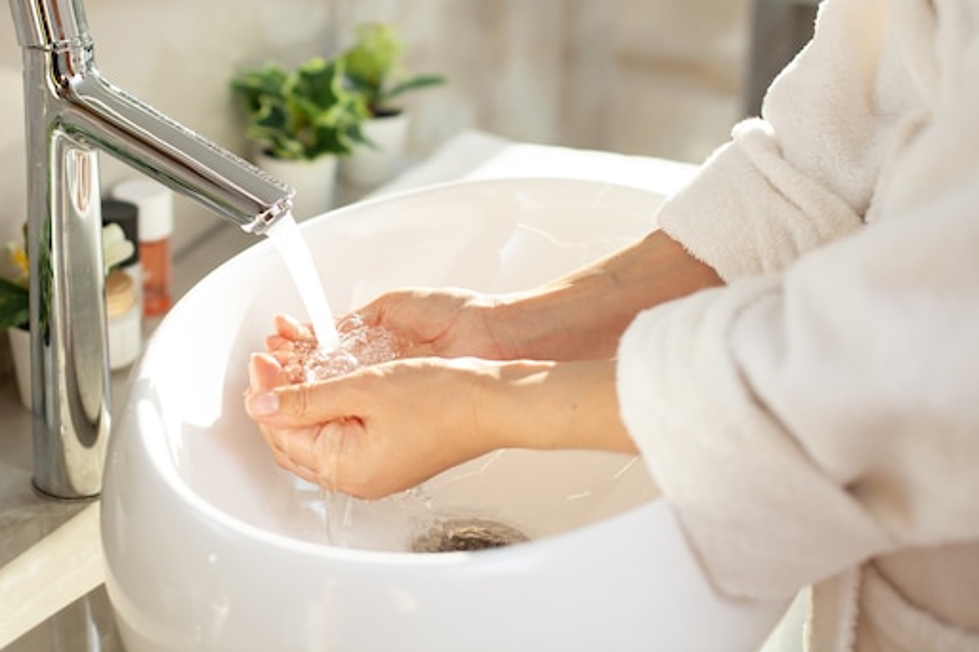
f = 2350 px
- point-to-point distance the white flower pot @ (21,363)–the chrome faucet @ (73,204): 0.18 metres
